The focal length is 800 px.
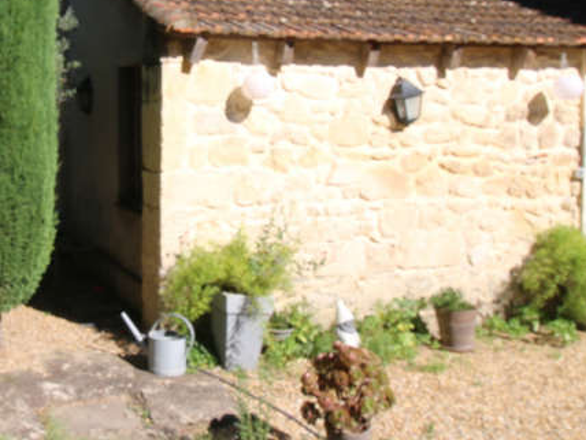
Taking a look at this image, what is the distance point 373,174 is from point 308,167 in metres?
0.65

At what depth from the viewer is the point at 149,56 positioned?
22.1 feet

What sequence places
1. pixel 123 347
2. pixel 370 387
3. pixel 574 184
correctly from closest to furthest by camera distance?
pixel 370 387
pixel 123 347
pixel 574 184

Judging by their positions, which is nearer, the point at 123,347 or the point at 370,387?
the point at 370,387

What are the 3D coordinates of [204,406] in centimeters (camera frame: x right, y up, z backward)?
(-63, -127, -570)

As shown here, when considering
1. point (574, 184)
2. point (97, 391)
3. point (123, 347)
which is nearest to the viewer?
point (97, 391)

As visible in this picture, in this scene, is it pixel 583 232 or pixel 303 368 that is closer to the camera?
pixel 303 368

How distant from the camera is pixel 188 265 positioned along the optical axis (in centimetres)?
670

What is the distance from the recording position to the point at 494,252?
831 centimetres

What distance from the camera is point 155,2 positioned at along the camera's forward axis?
6536 millimetres

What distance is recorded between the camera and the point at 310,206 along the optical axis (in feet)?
24.1

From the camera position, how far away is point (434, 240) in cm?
798

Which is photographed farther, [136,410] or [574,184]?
[574,184]

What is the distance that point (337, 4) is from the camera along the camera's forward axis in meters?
7.86

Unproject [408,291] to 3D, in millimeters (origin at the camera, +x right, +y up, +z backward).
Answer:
(991, -620, -7915)

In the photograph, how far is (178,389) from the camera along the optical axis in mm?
5999

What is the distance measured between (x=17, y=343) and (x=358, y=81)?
12.4ft

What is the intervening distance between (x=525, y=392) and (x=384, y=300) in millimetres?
1536

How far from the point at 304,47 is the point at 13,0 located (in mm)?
2550

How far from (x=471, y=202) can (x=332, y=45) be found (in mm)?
2056

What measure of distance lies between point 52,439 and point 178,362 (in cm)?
162

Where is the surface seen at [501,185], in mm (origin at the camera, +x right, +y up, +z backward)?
(1886, 361, -8229)

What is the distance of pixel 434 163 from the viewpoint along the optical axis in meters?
7.86
